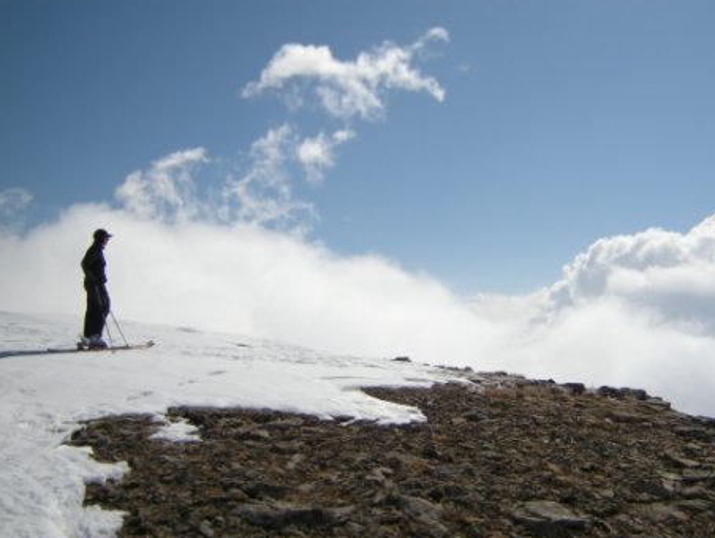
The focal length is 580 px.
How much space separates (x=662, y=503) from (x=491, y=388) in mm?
8695

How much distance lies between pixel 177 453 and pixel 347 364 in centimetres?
1134

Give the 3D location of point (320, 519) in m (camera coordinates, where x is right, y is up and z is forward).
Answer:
(-0.44, -3.17, 7.61)

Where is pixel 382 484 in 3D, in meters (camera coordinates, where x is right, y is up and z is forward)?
(0.39, -3.19, 8.78)

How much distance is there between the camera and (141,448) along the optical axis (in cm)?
973

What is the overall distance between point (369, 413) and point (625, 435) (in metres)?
5.52

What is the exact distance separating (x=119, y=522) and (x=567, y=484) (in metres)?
6.33

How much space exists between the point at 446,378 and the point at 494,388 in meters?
2.41

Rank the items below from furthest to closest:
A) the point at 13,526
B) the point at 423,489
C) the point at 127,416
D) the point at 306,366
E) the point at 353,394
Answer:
the point at 306,366 > the point at 353,394 > the point at 127,416 > the point at 423,489 > the point at 13,526

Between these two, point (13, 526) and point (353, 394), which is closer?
point (13, 526)

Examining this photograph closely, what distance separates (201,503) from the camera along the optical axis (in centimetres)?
797

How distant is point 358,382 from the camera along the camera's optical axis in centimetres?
1636

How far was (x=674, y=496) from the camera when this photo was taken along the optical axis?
361 inches

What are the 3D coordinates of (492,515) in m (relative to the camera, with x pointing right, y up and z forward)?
(1.85, -3.34, 7.96)

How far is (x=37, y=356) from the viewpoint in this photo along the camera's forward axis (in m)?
16.1

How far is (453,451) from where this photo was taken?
1046cm

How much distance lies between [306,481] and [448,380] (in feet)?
35.7

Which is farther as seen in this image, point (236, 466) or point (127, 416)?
point (127, 416)

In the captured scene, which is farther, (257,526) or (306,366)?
(306,366)

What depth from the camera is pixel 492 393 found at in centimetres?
1641

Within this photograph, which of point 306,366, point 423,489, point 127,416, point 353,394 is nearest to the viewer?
point 423,489

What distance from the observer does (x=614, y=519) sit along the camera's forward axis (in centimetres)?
807

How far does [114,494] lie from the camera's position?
26.6ft
